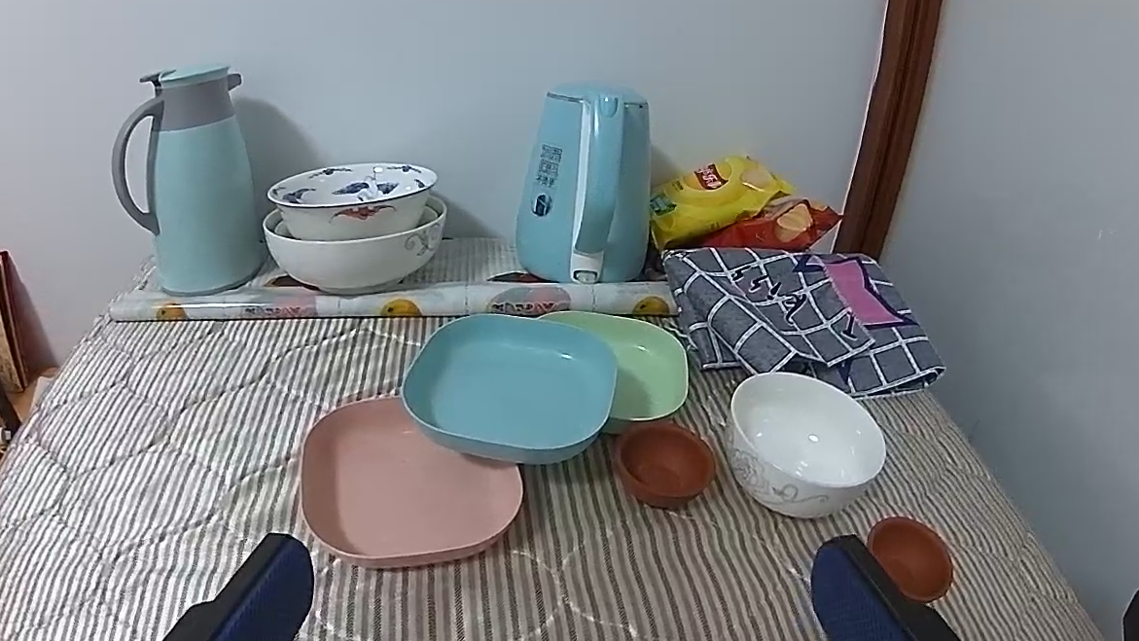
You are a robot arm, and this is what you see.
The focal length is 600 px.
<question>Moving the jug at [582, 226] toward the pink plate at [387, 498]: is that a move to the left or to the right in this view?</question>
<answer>left</answer>
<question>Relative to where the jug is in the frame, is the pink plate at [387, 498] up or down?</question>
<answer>down</answer>
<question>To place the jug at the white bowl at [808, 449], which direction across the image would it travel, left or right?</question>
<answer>right</answer>
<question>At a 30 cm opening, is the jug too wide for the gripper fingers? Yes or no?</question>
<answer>No</answer>
